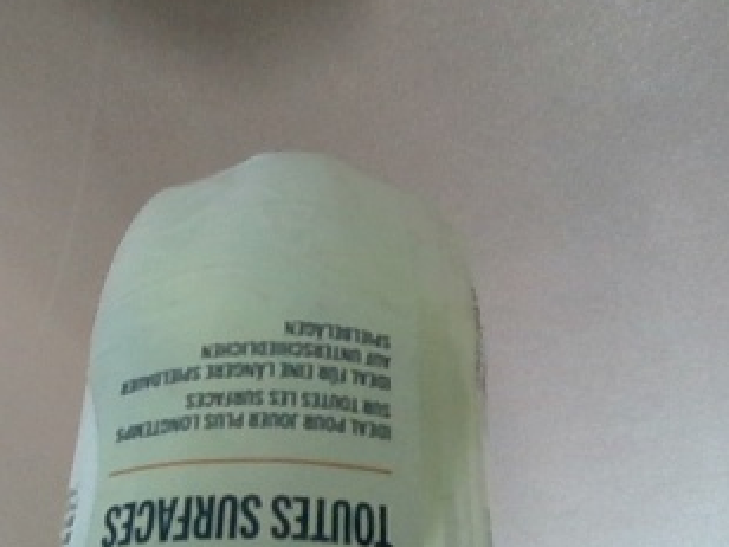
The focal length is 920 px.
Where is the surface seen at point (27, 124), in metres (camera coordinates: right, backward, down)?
(-0.096, -0.260, -0.042)

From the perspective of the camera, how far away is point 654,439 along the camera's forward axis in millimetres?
355

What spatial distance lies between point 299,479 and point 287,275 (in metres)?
0.031

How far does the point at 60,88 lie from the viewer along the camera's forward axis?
25.1 centimetres

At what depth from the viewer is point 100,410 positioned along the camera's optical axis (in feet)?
0.428

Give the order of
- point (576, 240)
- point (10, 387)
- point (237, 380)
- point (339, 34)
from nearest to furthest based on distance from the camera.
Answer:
point (237, 380) → point (339, 34) → point (576, 240) → point (10, 387)

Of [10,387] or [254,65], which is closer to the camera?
[254,65]

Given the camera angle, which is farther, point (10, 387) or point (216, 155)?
point (10, 387)

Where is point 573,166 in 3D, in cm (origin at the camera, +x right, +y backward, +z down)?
(6.0, -26.4, -3.0)

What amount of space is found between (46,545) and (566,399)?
0.263 metres

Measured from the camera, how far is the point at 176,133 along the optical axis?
261 mm

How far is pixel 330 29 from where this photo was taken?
9.30 inches

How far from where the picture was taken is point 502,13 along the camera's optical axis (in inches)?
9.09

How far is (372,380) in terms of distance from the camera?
12.3cm

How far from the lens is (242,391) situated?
0.119m

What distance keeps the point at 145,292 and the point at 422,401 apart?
45 millimetres

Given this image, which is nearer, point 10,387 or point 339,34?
point 339,34

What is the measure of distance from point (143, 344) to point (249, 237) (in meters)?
0.022

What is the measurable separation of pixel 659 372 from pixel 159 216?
0.230m

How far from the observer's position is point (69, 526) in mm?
124

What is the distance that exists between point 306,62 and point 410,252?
0.116m

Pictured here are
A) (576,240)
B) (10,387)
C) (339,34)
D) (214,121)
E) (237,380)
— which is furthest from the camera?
(10,387)

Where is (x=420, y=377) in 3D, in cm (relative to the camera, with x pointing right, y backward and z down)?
(0.8, -12.8, 1.5)
